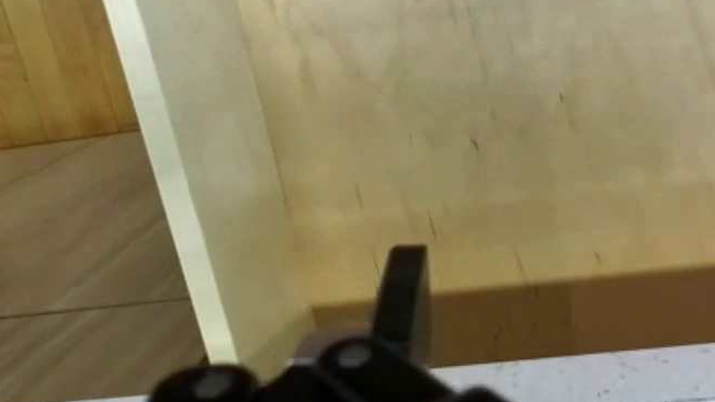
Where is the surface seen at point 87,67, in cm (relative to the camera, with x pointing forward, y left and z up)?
(123.9, 38.1, 19.4)

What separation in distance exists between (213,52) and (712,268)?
0.850ft

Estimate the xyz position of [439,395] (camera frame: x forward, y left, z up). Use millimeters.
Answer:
(100, -10, -24)

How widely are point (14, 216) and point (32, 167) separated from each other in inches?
9.97

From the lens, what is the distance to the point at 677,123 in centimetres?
36.0

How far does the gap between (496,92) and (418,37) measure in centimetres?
4.5

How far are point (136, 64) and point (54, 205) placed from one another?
537 mm

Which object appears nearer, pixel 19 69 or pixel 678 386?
pixel 678 386

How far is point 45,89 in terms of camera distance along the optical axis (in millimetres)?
1266

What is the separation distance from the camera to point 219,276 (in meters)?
0.355

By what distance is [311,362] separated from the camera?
0.387 feet

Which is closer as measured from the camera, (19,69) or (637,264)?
(637,264)

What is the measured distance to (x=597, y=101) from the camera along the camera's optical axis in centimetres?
36.7

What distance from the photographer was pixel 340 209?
417 millimetres

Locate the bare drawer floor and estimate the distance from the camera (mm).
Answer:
(606, 70), 361 mm

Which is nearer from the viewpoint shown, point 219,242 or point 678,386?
point 678,386

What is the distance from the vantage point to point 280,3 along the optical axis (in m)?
0.392

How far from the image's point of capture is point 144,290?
54.0cm
